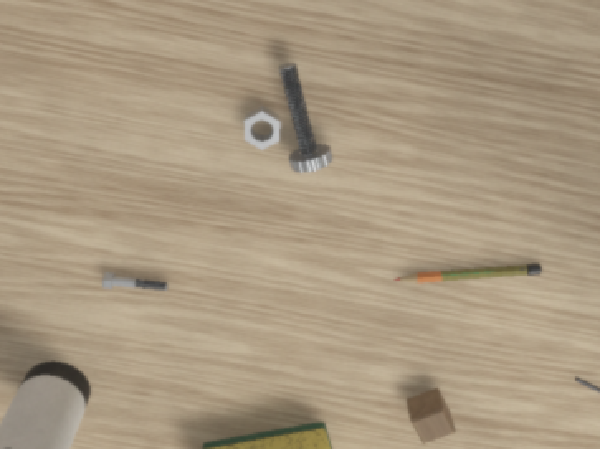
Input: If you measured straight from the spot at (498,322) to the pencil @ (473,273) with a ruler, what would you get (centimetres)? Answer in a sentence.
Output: I get 4.6 centimeters.
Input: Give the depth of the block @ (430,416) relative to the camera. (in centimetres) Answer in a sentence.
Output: Its depth is about 46.9 centimeters.
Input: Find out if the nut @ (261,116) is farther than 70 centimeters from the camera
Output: nope
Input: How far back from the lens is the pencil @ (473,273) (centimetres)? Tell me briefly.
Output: Maybe 44.0 centimeters.
